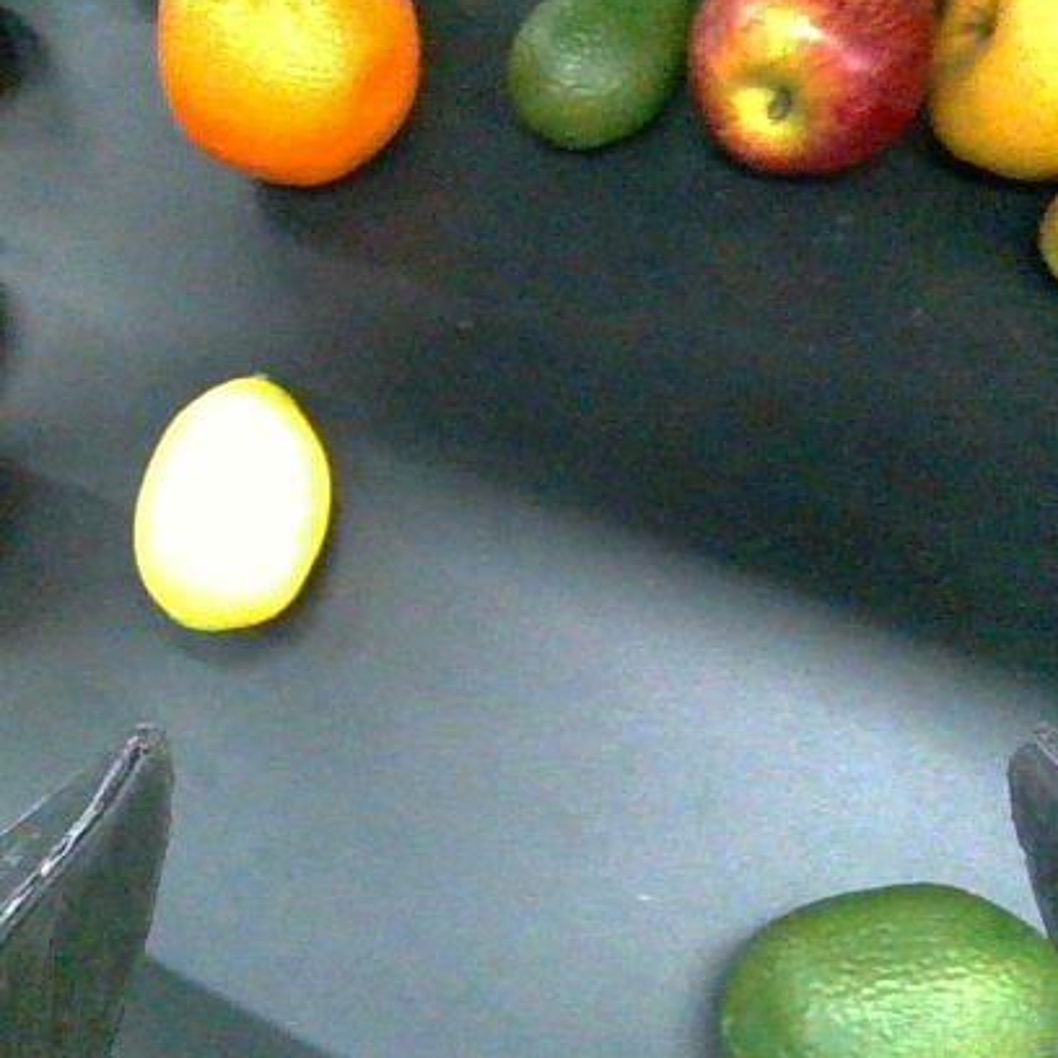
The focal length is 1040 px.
Question: What is the direct line distance between the dimpled green lime at pixel x=893, y=1012 and the shelf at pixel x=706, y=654 in millimeters?
Answer: 112 millimeters

Question: The dimpled green lime and the lemon: which is further from the camera?
Answer: the lemon

Question: Tell me how wide the lemon is. Report lengths in millimeters.
Answer: 58 millimeters

Question: Need depth of the shelf from the camera. Report lengths in millimeters.
Answer: 309 millimeters

